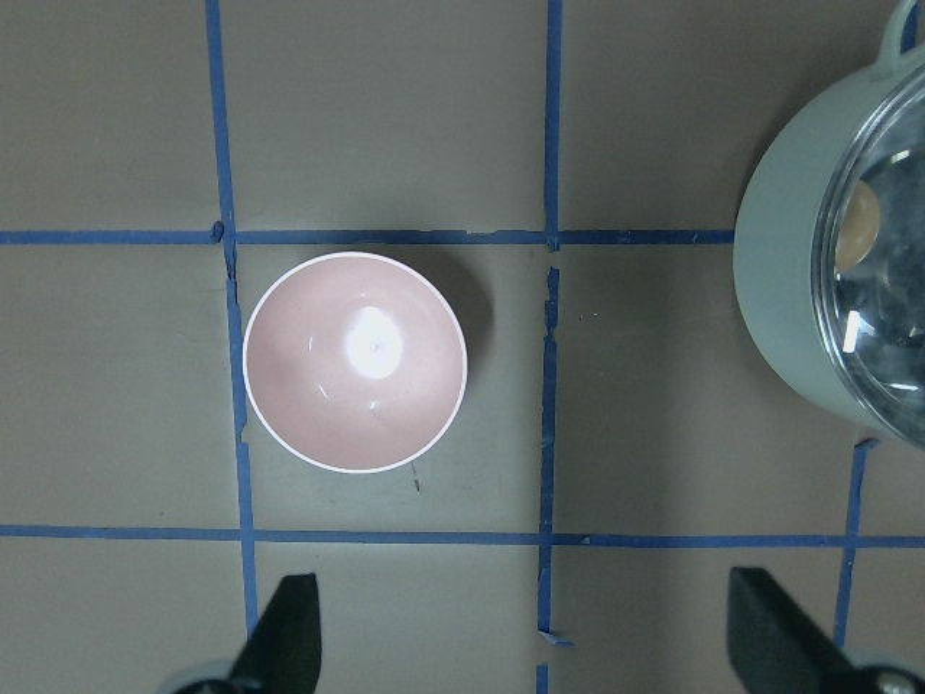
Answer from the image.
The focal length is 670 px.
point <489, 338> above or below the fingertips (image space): Above.
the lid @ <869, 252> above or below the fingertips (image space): Above.
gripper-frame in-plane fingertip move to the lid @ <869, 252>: 0.253m to the right, 0.091m up.
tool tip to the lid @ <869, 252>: 0.396m.
